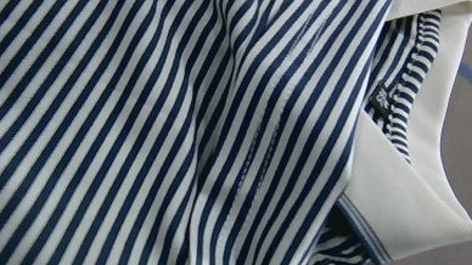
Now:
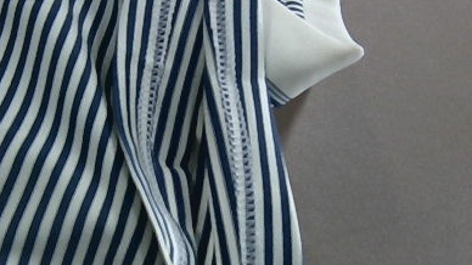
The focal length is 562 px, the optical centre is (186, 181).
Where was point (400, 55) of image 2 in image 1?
out of view
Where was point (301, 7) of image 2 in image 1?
[406, 148]
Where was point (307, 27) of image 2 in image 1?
[424, 189]
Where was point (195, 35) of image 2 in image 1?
[311, 171]
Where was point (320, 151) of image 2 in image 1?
out of view
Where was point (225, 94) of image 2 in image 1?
moved
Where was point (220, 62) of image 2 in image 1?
moved
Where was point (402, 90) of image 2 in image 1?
out of view
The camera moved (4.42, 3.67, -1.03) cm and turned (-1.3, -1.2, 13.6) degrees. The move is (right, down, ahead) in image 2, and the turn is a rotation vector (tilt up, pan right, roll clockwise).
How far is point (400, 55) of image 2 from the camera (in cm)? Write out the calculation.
Match in image 1: out of view, so can't triangulate
Depth by eye ≈ 29.0 cm
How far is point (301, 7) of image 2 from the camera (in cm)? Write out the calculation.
Match in image 1: (406, 148)
Lens distortion: small
Without the rotation = (406, 148) rotated by (1.3, 1.2, -13.6) degrees = (405, 82)
Shift in x = 405 - 301 = 104 px
Pixels from centre = 405 - 186 = 219 px
Depth = (focal length × move right - pixels from centre × move ahead) / shift = (562 × 4.42 - 219 × (-1.03)) / 104 = (2484.04 - (-225.57)) / 104 = 2709.61 / 104 = 26.1 cm
